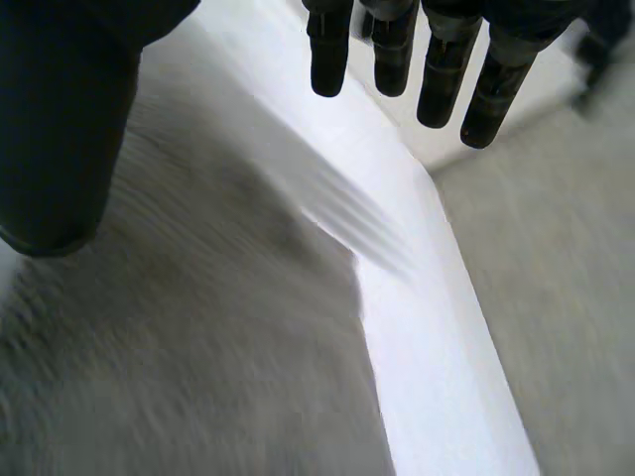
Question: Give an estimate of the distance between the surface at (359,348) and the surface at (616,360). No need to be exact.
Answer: Approximately 18 in.

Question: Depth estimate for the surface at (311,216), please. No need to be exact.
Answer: Close to 13 in.

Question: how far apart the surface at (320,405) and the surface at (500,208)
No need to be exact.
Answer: 25 in or so.

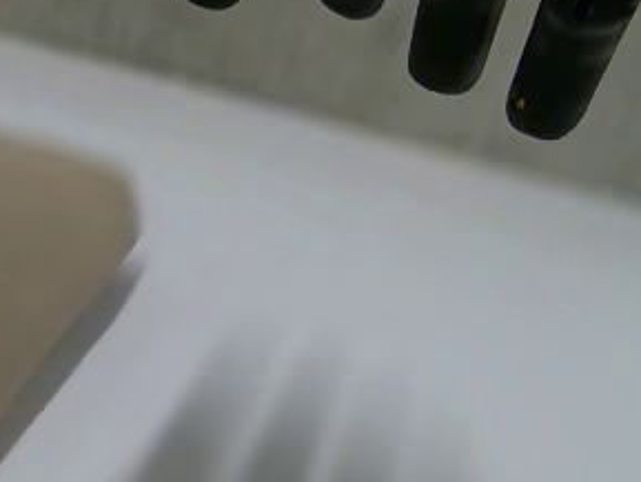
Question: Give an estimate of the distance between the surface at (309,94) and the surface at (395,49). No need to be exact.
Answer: Approximately 3 in.

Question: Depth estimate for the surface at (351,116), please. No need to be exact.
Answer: Close to 27 in.

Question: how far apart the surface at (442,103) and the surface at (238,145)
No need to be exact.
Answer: 7 in or so.

